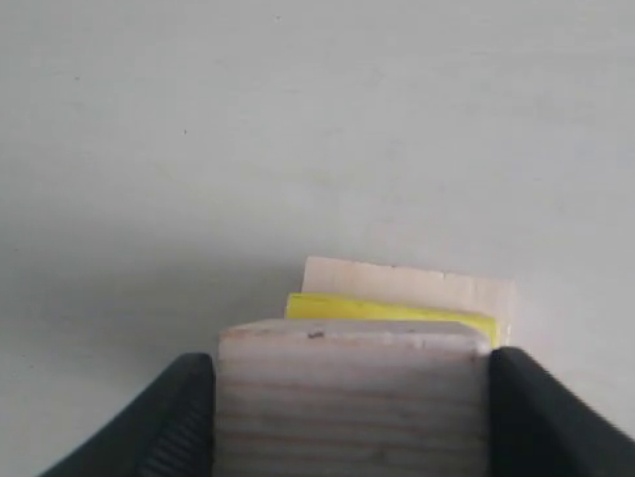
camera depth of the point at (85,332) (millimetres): 359
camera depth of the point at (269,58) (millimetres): 350
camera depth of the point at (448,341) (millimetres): 106
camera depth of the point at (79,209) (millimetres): 368
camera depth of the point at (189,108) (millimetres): 358
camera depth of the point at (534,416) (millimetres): 91
